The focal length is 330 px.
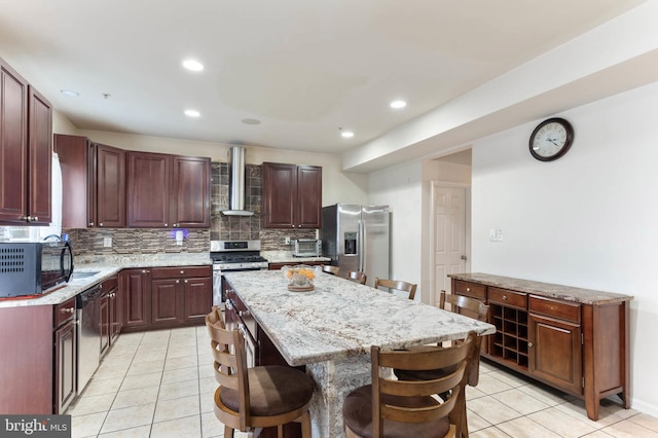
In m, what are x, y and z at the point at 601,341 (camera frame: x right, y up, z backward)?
(2.02, -0.91, -2.40)

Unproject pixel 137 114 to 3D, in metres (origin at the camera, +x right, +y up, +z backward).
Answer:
(-2.32, 1.26, -3.93)

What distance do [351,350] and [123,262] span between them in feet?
13.8

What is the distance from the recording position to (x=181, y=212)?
15.5 feet

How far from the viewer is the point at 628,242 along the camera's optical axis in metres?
2.56

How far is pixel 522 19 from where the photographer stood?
2.10 meters

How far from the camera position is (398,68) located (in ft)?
9.11

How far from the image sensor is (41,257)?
7.23 feet

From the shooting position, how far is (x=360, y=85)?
10.3 ft

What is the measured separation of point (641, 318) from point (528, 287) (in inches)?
29.4

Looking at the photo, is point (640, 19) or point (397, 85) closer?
point (640, 19)

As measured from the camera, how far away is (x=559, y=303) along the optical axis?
8.37 ft

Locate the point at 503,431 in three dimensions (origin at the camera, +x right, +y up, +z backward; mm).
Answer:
(1183, -1441, -2207)

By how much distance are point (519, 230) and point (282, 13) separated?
302cm

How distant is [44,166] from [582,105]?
447 cm

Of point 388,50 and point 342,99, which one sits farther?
point 342,99

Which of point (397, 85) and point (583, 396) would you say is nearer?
point (583, 396)

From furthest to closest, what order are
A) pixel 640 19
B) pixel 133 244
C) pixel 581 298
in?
pixel 133 244, pixel 581 298, pixel 640 19

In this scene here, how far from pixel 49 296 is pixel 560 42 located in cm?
408

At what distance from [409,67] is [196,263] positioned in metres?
3.57

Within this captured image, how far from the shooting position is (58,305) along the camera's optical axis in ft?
7.32

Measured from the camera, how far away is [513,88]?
2.80m

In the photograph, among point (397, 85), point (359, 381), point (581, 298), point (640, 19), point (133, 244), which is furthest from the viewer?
point (133, 244)
